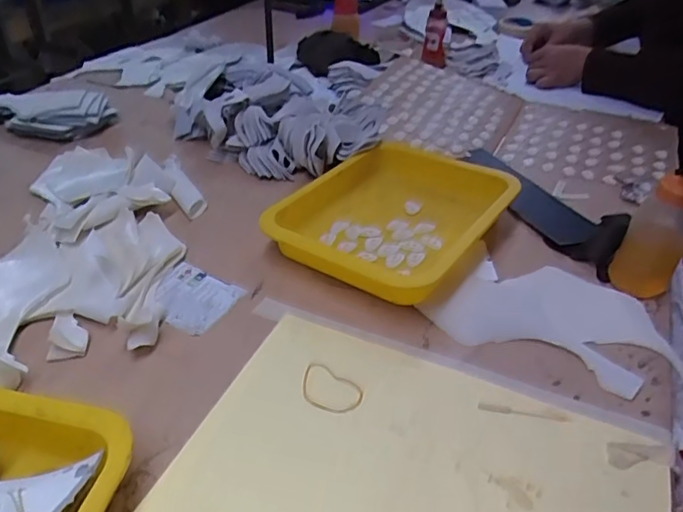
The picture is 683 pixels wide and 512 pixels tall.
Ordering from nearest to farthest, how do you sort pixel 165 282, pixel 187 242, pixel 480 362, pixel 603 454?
pixel 603 454 → pixel 480 362 → pixel 165 282 → pixel 187 242

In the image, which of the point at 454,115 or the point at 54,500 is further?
the point at 454,115

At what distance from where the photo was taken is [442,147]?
0.823 meters

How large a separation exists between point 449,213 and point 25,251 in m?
0.452

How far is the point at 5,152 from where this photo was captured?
725 mm

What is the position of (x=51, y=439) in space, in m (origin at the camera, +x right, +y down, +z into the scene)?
(-0.200, 0.127, 0.372)

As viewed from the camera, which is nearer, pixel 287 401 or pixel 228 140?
pixel 287 401

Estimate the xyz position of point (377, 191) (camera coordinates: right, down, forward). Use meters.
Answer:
(0.041, -0.075, 0.647)

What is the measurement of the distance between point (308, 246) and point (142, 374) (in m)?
0.180

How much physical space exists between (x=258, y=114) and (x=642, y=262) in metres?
0.456

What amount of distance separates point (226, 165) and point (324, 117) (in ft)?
0.461

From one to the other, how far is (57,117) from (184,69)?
12.76 inches

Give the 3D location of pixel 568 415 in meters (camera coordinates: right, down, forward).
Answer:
(0.172, 0.121, 0.432)

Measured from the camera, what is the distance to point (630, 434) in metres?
0.419

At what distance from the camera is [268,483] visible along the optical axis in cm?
37.4

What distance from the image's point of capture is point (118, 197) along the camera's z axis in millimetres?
603

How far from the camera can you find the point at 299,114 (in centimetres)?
69.4

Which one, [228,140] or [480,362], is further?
[228,140]

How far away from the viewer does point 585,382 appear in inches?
17.97

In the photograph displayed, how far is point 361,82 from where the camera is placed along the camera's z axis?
1.013m

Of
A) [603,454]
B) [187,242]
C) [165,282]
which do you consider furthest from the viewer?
[187,242]

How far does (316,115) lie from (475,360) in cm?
37.5

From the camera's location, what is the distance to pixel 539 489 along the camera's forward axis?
0.381 metres
